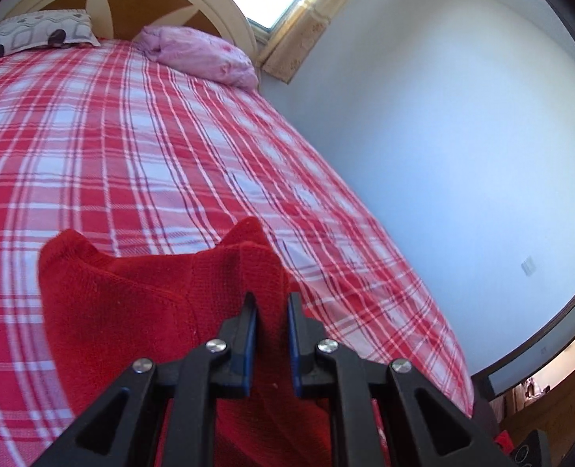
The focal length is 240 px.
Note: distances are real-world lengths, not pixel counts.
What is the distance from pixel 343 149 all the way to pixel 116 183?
1670 mm

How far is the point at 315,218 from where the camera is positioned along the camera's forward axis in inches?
19.19

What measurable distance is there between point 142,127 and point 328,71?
1846mm

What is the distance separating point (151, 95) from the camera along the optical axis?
1.498 ft

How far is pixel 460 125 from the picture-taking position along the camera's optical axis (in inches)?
43.45

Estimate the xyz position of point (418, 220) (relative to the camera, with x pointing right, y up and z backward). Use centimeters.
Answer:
(80.2, 8.0, -132.1)

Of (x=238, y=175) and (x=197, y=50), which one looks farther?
(x=197, y=50)

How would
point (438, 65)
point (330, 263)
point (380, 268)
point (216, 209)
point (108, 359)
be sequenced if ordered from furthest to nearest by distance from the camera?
point (438, 65), point (380, 268), point (330, 263), point (216, 209), point (108, 359)

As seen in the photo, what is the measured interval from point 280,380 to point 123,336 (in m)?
0.106

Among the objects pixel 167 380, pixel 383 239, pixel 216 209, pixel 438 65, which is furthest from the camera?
pixel 438 65

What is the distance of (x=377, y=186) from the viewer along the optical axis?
150.9cm

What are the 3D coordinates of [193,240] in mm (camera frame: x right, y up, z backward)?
(-108, -8, -265)

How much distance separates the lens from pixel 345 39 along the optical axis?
4.735 feet

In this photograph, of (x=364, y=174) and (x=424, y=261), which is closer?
(x=424, y=261)

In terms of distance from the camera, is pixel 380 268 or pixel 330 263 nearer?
pixel 330 263

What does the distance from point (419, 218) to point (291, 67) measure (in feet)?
4.333

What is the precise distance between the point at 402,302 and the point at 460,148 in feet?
3.990

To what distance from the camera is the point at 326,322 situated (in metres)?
0.306

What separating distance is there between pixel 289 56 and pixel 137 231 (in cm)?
163.6

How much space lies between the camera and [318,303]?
321 millimetres

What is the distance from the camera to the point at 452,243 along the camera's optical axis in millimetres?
1169

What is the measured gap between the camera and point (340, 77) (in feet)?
5.430

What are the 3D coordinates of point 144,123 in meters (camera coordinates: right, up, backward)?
(-0.267, 0.212, -0.365)
